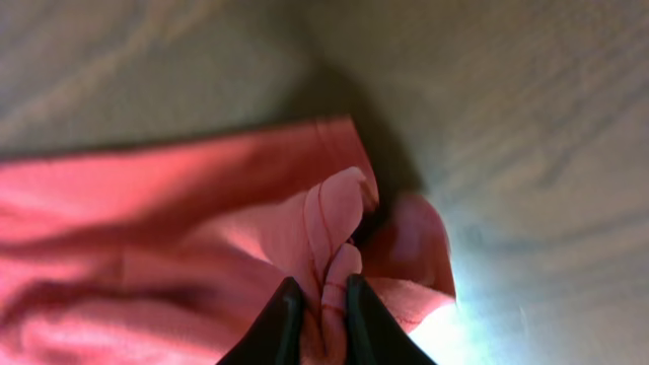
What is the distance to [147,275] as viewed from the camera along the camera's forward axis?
0.220 metres

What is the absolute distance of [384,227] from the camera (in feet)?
0.638

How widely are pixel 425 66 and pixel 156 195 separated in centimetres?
17.7

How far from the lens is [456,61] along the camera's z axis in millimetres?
174

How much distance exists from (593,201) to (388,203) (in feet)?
0.382

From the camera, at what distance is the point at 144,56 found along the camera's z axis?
0.188 metres

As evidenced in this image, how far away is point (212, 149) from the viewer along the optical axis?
19.6 cm

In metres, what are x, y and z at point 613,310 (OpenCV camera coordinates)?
(0.182, 0.081, 0.204)

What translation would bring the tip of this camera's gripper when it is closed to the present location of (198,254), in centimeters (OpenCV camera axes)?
(-7.9, 1.3, 11.7)

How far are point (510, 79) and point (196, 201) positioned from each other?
0.637ft

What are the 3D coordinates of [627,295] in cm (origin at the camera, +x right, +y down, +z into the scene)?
(18.8, 7.0, 20.0)

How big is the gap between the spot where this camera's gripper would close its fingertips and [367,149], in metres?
0.113

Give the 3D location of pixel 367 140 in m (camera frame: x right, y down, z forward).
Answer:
(0.026, -0.023, 0.189)

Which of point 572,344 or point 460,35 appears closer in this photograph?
point 460,35

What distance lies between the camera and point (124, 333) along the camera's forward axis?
218 millimetres

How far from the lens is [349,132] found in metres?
0.186

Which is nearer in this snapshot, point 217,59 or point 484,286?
point 217,59

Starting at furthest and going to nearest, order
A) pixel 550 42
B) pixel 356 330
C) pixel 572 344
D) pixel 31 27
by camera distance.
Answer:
pixel 572 344, pixel 31 27, pixel 550 42, pixel 356 330

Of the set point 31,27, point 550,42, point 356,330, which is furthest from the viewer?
point 31,27

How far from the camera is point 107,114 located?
7.82 inches

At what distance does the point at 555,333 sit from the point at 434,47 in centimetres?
19.7

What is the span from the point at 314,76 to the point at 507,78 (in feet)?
0.339

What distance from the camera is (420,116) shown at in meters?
0.183

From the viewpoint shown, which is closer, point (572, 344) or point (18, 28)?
point (18, 28)

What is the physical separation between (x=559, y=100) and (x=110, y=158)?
0.862 feet

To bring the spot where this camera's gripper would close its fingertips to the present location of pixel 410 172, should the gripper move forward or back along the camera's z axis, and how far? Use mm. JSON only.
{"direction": "forward", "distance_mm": 97}

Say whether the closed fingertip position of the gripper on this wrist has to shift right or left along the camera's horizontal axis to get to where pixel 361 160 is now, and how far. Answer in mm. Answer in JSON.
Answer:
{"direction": "right", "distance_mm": 23}
